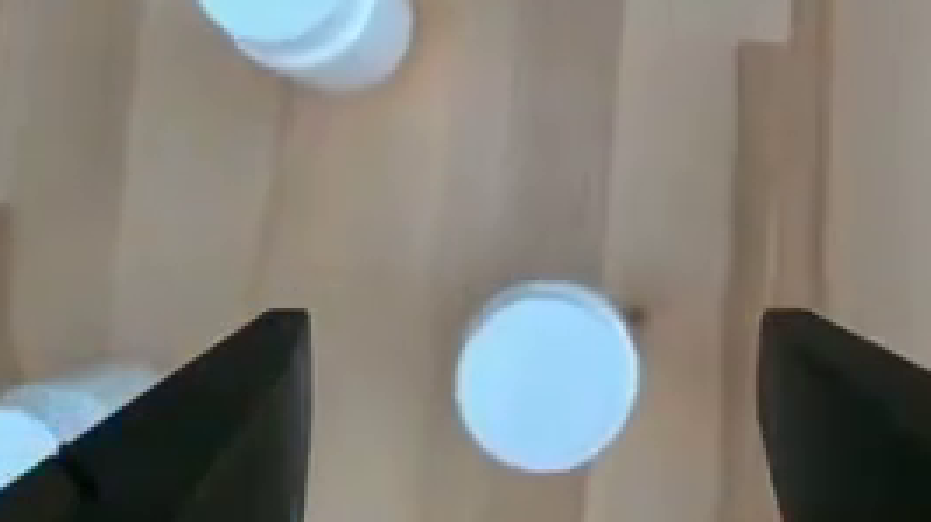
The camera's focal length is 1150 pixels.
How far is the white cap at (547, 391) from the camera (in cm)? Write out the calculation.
Actual size ≈ 3.8 cm
Edge pixels: (547, 285), (547, 471)
Apparent size = 471 - 285 = 186 px
Distance from the camera = focal length * actual size / apparent size = 1150 * 3.8 / 186 = 23.5 cm
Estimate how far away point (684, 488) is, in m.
0.30
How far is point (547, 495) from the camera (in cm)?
30.2
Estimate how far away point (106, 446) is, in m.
0.08
